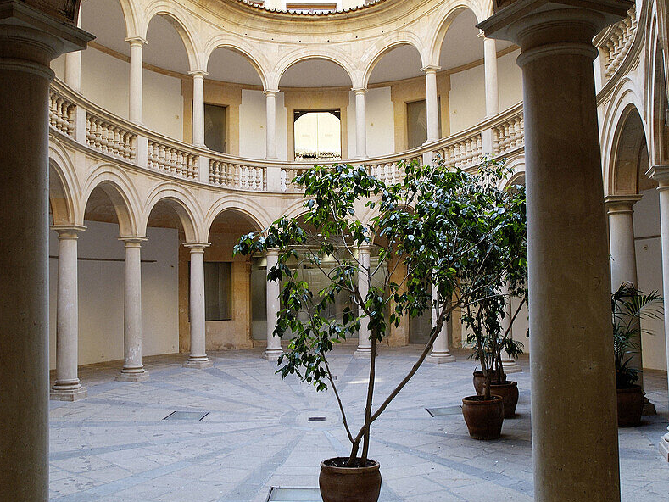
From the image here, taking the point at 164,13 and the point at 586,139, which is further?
the point at 164,13

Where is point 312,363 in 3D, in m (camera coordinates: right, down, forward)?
(-0.18, 0.93, 5.34)

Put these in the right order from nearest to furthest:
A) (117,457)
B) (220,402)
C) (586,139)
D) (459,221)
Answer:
(586,139), (459,221), (117,457), (220,402)

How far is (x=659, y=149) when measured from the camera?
6.60 m

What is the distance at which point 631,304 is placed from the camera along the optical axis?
8.17 m

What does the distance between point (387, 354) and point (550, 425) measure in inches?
605

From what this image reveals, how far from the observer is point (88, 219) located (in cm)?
1711

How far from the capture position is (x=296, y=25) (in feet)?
59.9

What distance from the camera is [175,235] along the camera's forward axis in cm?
2019

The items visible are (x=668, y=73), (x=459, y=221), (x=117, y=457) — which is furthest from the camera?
(x=117, y=457)

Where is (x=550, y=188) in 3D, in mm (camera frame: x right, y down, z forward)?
(1120, -323, 3293)

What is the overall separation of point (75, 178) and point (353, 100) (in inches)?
447

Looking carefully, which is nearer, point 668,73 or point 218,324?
point 668,73

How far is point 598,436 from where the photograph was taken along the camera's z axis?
319cm

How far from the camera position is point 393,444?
26.0 ft

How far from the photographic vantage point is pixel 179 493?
6198 millimetres

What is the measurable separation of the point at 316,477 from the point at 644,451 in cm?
364

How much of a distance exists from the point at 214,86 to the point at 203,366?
9.55 m

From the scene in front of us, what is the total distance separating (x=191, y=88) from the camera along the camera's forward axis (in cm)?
1979

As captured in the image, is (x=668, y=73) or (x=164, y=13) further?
(x=164, y=13)

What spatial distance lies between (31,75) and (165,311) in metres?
16.8

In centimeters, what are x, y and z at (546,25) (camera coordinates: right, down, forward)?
(114, -121, 338)

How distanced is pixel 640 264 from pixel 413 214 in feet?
34.8
